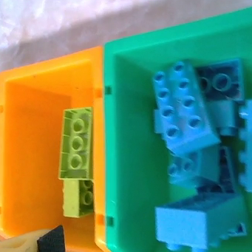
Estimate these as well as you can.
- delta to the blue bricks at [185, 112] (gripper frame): right by 1.2 cm, up by 0.0 cm, forward by 11.4 cm
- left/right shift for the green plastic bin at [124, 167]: left by 3.0 cm
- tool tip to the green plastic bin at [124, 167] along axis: 10.3 cm
